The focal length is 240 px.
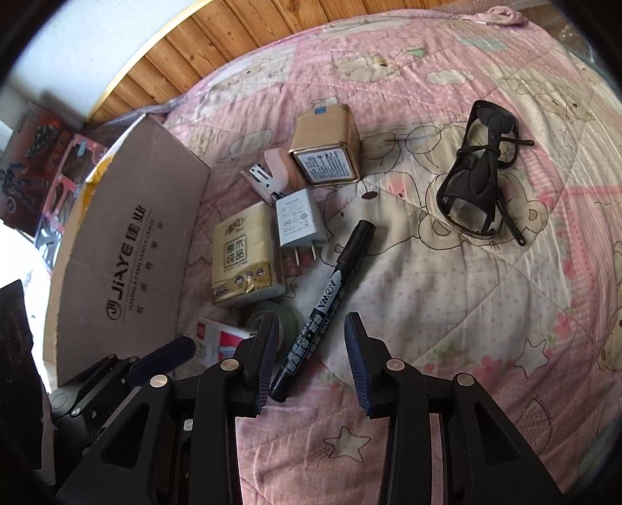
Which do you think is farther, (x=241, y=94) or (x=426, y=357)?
(x=241, y=94)

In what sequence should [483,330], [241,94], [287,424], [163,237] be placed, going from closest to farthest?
[483,330]
[287,424]
[163,237]
[241,94]

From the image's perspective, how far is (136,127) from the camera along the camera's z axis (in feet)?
0.560

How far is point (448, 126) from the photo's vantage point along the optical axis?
168 mm

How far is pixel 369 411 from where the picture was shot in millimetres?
67

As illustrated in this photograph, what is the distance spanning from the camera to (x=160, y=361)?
0.130m

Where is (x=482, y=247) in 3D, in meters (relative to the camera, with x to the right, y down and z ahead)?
(0.115, -0.006, 0.128)

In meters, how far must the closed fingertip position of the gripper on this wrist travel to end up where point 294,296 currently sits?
0.044

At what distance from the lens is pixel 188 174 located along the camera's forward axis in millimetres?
246

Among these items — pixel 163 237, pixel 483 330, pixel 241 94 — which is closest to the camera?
pixel 483 330

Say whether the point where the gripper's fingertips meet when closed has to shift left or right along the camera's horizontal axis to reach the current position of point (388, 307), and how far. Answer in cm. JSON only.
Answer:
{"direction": "right", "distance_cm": 4.9}

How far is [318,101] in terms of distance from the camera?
9.83 inches

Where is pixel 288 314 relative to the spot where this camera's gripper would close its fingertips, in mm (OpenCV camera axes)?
(-15, 4, 35)

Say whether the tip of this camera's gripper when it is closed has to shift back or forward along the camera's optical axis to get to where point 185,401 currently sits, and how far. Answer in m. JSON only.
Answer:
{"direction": "back", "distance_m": 0.066}

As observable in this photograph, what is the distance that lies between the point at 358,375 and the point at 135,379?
14.0 centimetres

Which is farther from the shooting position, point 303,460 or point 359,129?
point 359,129

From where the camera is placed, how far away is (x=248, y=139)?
10.81 inches

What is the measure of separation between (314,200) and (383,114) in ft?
0.412

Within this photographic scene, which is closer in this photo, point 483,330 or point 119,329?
point 483,330

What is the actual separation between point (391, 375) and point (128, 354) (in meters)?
0.215

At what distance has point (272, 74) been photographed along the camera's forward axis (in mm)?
343

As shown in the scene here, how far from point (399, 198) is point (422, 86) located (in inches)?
6.53

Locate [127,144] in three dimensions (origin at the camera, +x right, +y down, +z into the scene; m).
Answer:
(-0.176, -0.110, 0.164)

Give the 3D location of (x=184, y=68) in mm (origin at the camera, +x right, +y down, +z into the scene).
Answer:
(-340, -516, 435)

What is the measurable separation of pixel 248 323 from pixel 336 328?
0.069 metres

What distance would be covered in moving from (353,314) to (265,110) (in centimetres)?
30.5

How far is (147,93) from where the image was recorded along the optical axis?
18.84 inches
